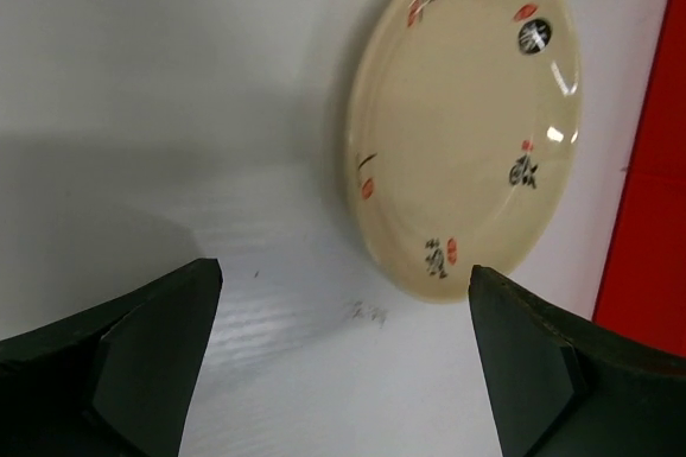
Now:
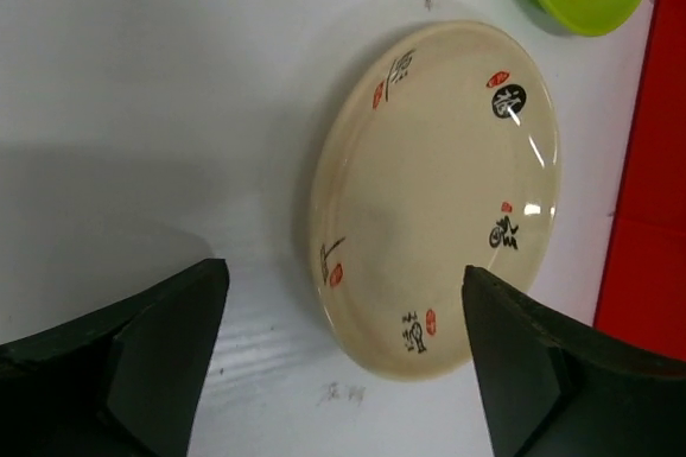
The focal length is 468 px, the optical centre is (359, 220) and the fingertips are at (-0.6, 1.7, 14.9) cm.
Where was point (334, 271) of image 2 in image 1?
[365, 184]
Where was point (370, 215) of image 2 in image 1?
[401, 135]
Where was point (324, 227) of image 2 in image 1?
[359, 139]
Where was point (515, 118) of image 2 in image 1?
[540, 54]
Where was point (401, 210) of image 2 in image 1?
[430, 136]
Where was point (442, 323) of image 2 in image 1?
[462, 252]
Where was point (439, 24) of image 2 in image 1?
out of view
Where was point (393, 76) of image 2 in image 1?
out of view
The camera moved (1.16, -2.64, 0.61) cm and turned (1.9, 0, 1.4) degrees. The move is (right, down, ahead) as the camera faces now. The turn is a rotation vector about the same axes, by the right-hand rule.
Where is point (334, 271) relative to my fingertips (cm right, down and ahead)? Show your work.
Same point in image 1: (365, 184)
Lens distortion: small
With the camera's turn undone = (365, 184) rotated by (-1.9, 0, -1.4) degrees = (364, 199)
Parallax in y = 199 − 271 = -72 px
Pixels from centre = 199 − 220 = -21 px
Depth = (focal length × move down − pixels from centre × move ahead) ÷ parallax = (468 × (-2.64) − (-21) × 0.61) ÷ (-72) = (-1235.52 − (-12.81)) ÷ (-72) = -1222.71 ÷ (-72) = 17.0 cm
Right of the camera = (x − centre x) × depth ÷ focal length = (334 − 359) × 17.0 ÷ 468 = -0.9 cm
Down from the camera = (y − centre y) × depth ÷ focal length = (271 − 220) × 17.0 ÷ 468 = 1.9 cm
Offset = (right, down, depth) − fingertips = (-0.9, 1.9, 17.0) − (-0.6, 1.7, 14.9) = (-0.3, 0.2, 2.1) cm
Would closing now pinch that exact spot? maybe
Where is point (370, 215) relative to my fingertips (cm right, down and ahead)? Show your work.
Same point in image 1: (401, 135)
Lens distortion: small
With the camera's turn undone = (401, 135) rotated by (-1.9, 0, -1.4) degrees = (399, 150)
Parallax in y = 150 − 215 = -65 px
Pixels from centre = 150 − 220 = -70 px
Depth = (focal length × move down − pixels from centre × move ahead) ÷ parallax = (468 × (-2.64) − (-70) × 0.61) ÷ (-65) = (-1235.52 − (-42.7)) ÷ (-65) = -1192.82 ÷ (-65) = 18.4 cm
Right of the camera = (x − centre x) × depth ÷ focal length = (370 − 359) × 18.4 ÷ 468 = 0.4 cm
Down from the camera = (y − centre y) × depth ÷ focal length = (215 − 220) × 18.4 ÷ 468 = -0.2 cm
Offset = (right, down, depth) − fingertips = (0.4, -0.2, 18.4) − (-0.6, 1.7, 14.9) = (1.0, -1.9, 3.5) cm
Would closing now pinch that exact spot? no
